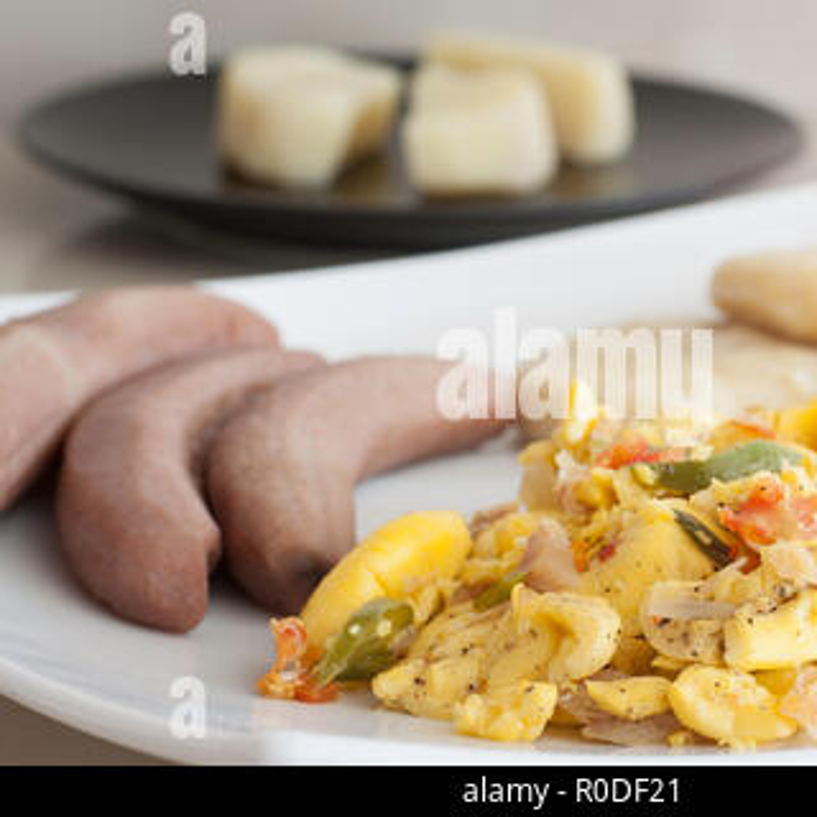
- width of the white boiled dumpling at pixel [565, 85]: 1.1 inches
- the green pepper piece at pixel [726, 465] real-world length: 1.1 inches
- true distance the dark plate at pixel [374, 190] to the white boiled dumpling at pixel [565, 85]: 2.9 inches
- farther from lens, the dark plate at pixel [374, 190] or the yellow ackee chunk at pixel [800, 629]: The dark plate
